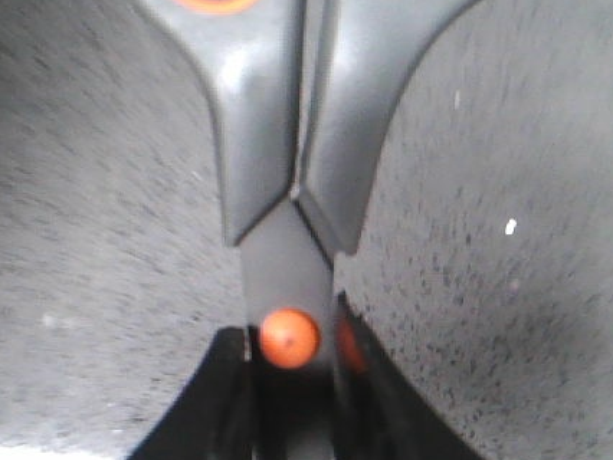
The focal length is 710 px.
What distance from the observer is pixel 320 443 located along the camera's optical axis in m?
0.11

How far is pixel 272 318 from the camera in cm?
10.7

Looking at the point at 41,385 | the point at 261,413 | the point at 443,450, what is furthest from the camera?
the point at 41,385

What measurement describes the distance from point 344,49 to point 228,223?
0.103 feet

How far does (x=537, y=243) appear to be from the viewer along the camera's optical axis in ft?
1.03

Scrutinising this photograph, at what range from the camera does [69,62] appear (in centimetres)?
31.3

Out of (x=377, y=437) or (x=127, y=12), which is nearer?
(x=377, y=437)

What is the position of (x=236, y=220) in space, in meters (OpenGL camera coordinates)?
(-0.011, 0.001, -0.107)

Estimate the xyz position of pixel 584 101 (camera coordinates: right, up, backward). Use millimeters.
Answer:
(126, 59, -325)

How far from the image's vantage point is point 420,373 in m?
0.30

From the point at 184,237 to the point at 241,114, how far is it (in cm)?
20.9

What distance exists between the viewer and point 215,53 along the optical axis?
0.322ft

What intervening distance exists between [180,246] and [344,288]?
0.238 ft

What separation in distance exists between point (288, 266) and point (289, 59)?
31mm

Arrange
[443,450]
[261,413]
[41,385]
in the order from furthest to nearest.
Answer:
[41,385]
[261,413]
[443,450]

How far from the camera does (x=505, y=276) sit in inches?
12.21

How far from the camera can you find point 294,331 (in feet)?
0.35

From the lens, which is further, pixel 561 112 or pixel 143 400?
pixel 561 112

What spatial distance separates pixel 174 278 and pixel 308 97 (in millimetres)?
113

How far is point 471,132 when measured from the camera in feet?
1.05

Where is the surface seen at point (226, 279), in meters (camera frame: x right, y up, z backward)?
(-0.034, -0.021, -0.303)

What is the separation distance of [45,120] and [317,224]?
0.24 m

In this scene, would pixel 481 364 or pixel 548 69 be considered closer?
pixel 481 364
